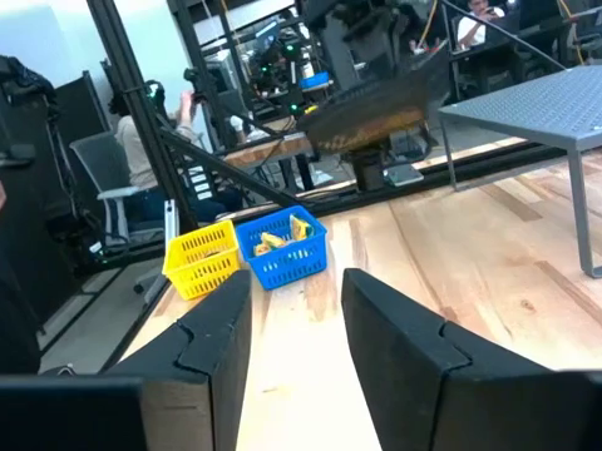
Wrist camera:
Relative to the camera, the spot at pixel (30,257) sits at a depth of 103.7 inches.
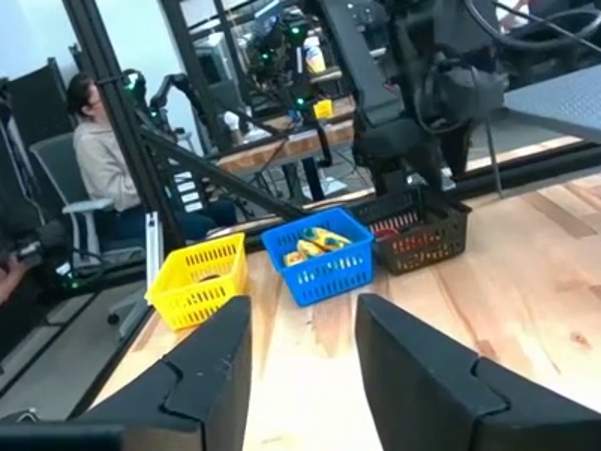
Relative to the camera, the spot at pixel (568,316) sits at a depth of 16.2 inches.
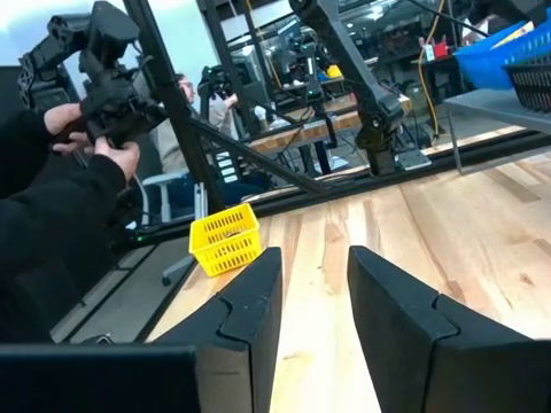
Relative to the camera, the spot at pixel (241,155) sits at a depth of 29.3 inches.
